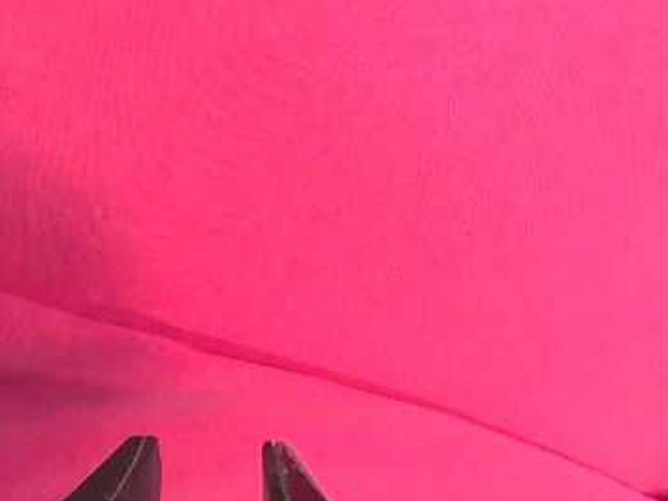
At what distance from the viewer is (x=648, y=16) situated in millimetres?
272

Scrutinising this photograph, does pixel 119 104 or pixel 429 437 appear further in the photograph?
pixel 429 437

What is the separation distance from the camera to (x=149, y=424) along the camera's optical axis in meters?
0.19

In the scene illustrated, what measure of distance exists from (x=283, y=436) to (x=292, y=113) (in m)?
0.09

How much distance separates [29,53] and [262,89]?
59mm

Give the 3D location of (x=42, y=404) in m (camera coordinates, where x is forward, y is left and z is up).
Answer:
(0.173, 0.072, -0.038)

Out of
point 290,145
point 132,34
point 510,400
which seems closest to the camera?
point 132,34

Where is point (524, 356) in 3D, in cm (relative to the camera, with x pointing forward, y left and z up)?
(27.5, -6.9, -3.9)

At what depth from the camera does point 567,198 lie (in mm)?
269

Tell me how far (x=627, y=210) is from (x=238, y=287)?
0.539 feet

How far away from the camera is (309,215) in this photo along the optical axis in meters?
0.21

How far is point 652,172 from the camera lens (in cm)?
29.3

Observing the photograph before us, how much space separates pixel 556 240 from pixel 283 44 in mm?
129

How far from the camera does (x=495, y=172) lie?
0.25 m

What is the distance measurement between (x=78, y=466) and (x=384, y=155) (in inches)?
4.81

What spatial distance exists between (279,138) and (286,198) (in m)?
0.02

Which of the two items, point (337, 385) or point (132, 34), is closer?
point (132, 34)

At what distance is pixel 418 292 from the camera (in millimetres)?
239

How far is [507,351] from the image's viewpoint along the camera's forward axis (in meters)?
0.27

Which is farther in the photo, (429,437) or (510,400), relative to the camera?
(510,400)

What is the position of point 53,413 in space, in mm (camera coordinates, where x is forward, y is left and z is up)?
(175, 70, -41)

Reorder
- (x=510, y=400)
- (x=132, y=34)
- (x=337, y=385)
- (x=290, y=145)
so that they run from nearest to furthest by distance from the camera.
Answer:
(x=132, y=34) < (x=290, y=145) < (x=337, y=385) < (x=510, y=400)

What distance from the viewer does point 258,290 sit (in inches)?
8.03
